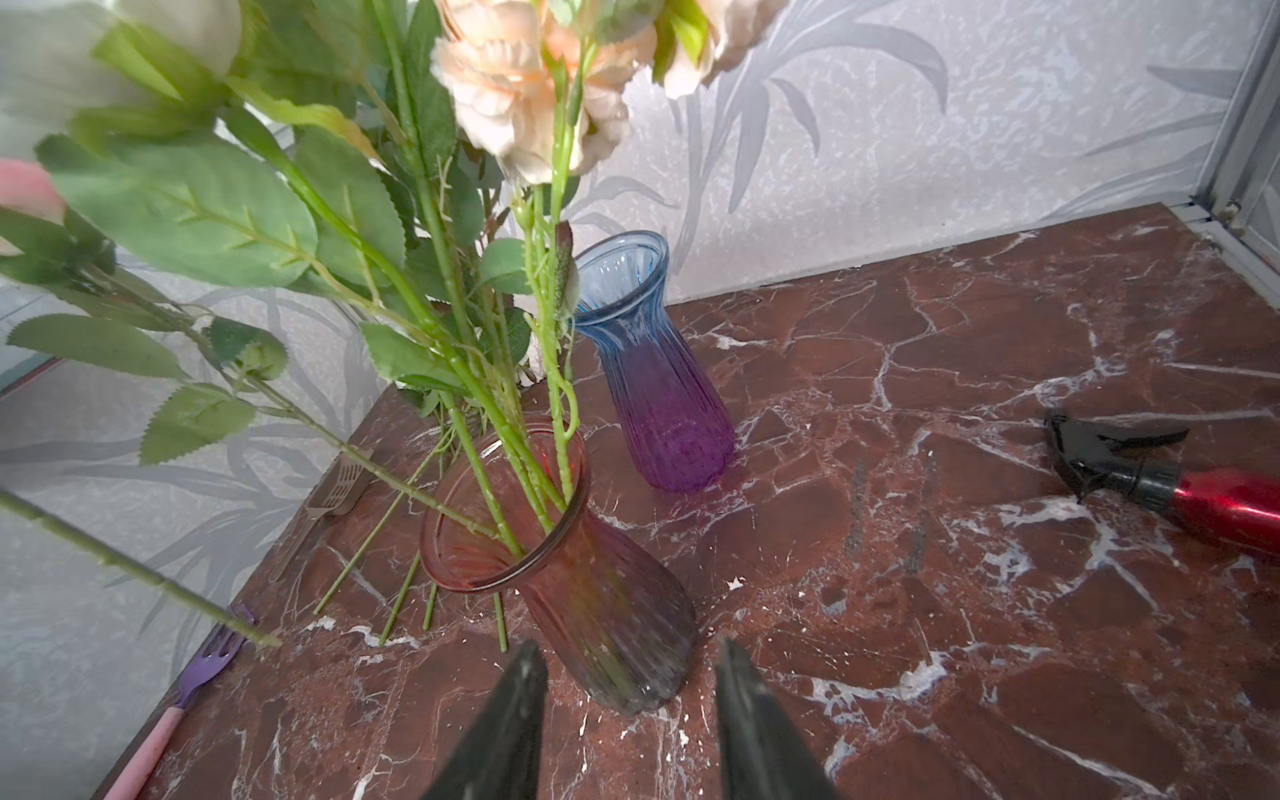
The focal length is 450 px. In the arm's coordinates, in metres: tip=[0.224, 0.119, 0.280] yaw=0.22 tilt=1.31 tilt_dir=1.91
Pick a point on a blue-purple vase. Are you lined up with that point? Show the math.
Blue-purple vase: pixel (659, 387)
Where the gripper would land if lowered vertically: below the image
Gap right in the image ≈ -0.028 m
Gap up in the image ≈ 0.248 m
Image right, in the arm's axes = (cos(yaw), sin(yaw)) = (cos(0.22), sin(0.22)) = (0.976, 0.218)
Image up, in the arm's axes = (-sin(yaw), cos(yaw)) = (-0.218, 0.976)
Move = gap right × image right + gap up × image up = -0.028 × (0.976, 0.218) + 0.248 × (-0.218, 0.976) = (-0.081, 0.236) m
New position = tip + move = (0.224, 0.119) + (-0.081, 0.236) = (0.143, 0.355) m
Length of the move = √((-0.081)² + 0.236²) = 0.250 m
Lined up (within 0.02 m)? 0.250 ≥ 0.02, so no
